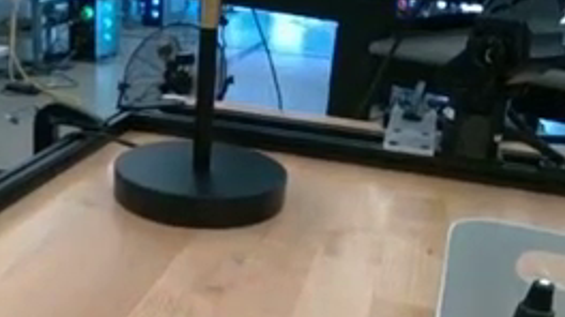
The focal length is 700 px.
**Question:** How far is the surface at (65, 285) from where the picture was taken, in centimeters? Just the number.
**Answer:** 45.0

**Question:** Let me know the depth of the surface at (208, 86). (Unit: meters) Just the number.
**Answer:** 0.599

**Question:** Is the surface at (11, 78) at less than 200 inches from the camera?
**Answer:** Yes

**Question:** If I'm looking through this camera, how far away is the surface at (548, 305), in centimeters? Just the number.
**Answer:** 24.4

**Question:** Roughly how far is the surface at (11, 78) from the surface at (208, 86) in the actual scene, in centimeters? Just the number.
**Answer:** 400.6

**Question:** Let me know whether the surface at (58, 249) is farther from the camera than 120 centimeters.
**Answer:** No

